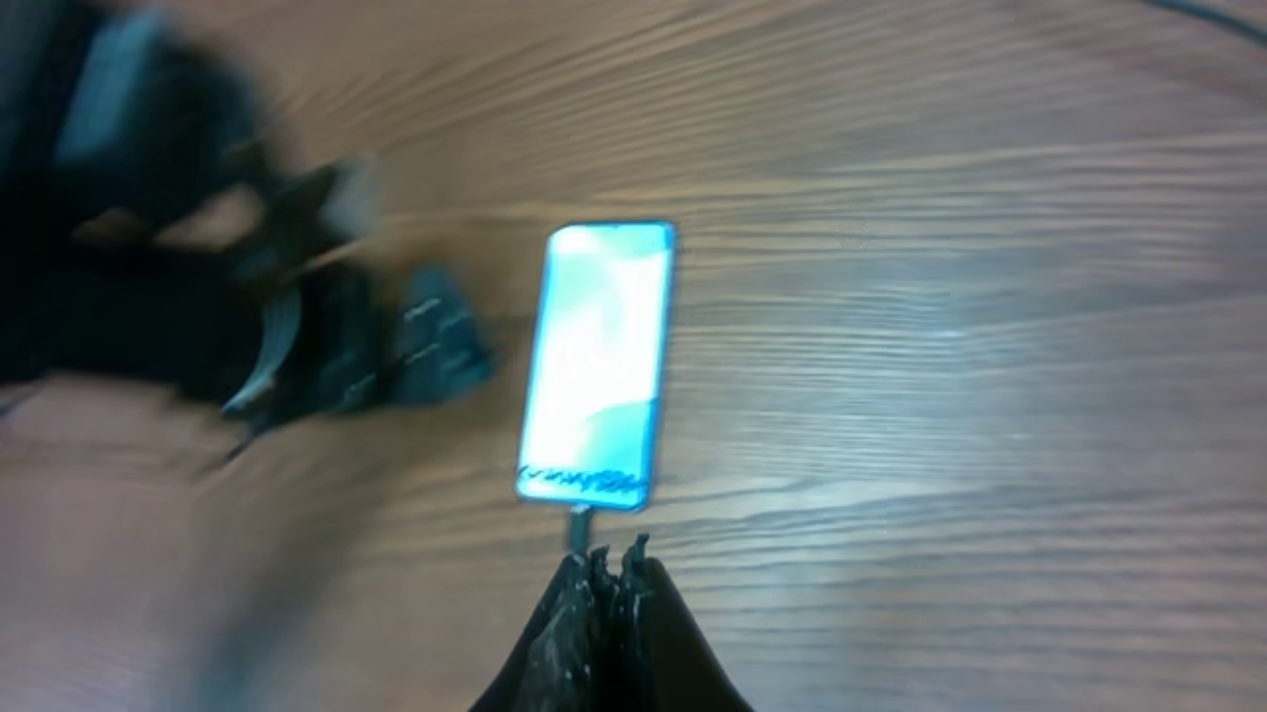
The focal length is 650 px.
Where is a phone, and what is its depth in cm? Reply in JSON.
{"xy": [590, 418], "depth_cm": 35.0}
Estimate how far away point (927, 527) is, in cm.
28.8
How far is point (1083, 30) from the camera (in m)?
0.31
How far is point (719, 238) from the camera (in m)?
0.35
